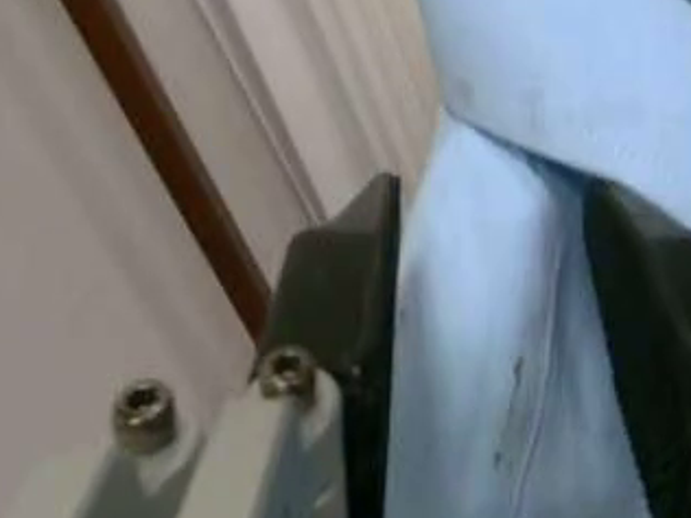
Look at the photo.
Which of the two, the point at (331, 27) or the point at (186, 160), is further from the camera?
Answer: The point at (331, 27).
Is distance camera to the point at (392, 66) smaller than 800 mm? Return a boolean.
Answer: False
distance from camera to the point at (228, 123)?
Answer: 1149 mm.
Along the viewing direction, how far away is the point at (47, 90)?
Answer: 835 mm.
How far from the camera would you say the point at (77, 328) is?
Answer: 789 mm.
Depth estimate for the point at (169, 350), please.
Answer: 907 mm.
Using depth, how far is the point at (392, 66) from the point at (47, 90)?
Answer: 510 mm.
